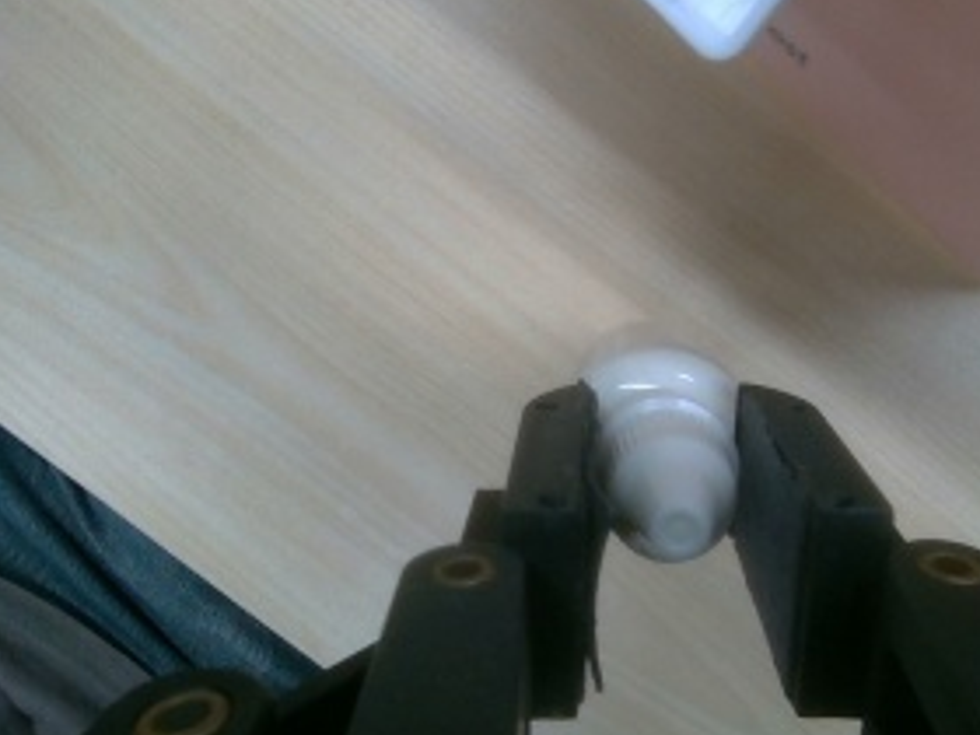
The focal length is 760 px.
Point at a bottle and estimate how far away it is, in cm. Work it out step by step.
Location: (659, 383)
Opposite edges: (603, 455), (736, 455)
Apparent size = 736 - 603 = 133 px
Real size ≈ 1.8 cm
Distance from the camera = focal length × real size / apparent size = 760 × 1.8 / 133 = 10.3 cm
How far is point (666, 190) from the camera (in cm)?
19.3
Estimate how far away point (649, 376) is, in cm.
11.4
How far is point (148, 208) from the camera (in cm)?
20.3
